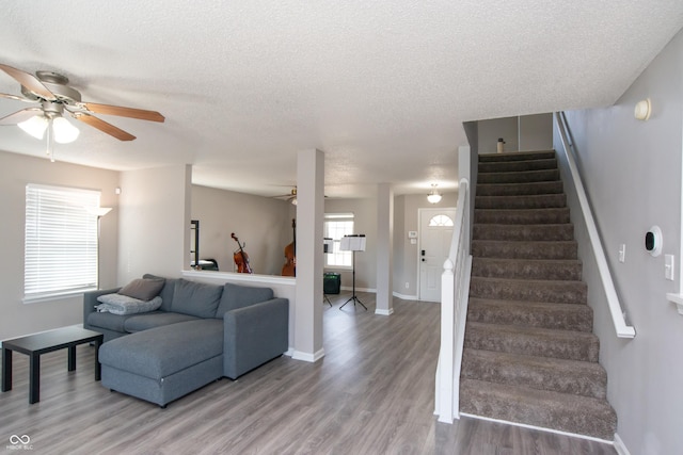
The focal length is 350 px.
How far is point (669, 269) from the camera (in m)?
1.745
